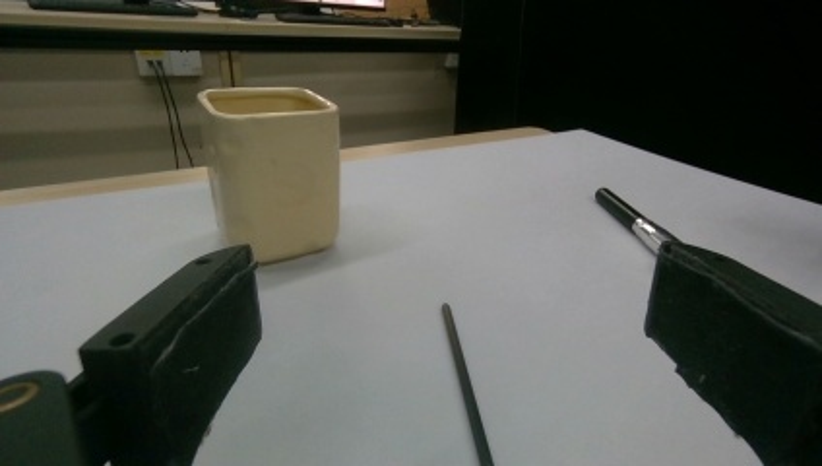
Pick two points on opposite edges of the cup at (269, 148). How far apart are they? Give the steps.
Actual span: about 13.3 cm
Opposite edges: (266, 87), (277, 261)
Span in pixels = sqrt((277 - 266)^2 + (261 - 87)^2) = 174 px
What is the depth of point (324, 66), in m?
1.543
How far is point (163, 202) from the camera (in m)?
0.376
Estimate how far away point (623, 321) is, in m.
0.279
